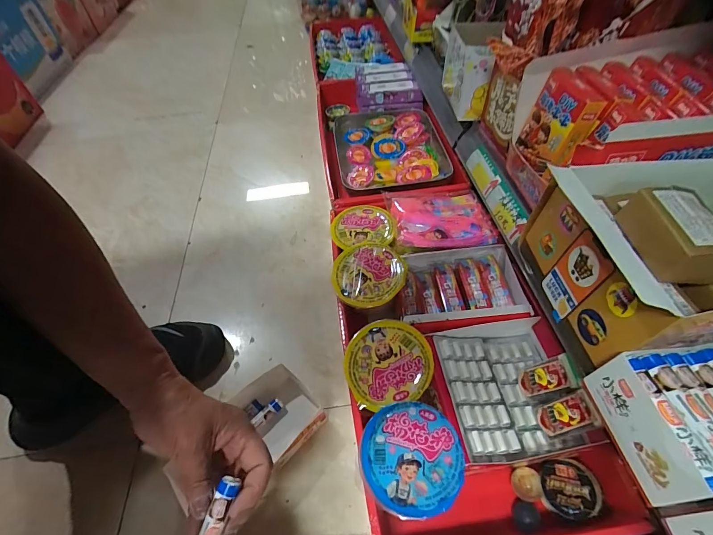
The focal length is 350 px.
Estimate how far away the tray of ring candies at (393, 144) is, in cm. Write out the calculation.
Edge pixels: (335, 150), (445, 150)
Actual span ~ 21.3 cm
Span in pixels = 445 - 335 = 110 px
Distance = focal length * actual span / span in pixels = 350 * 21.3 / 110 = 67.8 cm
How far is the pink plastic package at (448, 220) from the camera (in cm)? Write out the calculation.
Edge pixels: (395, 220), (491, 220)
Actual span ~ 13.9 cm
Span in pixels = 491 - 395 = 96 px
Distance = focal length * actual span / span in pixels = 350 * 13.9 / 96 = 50.7 cm
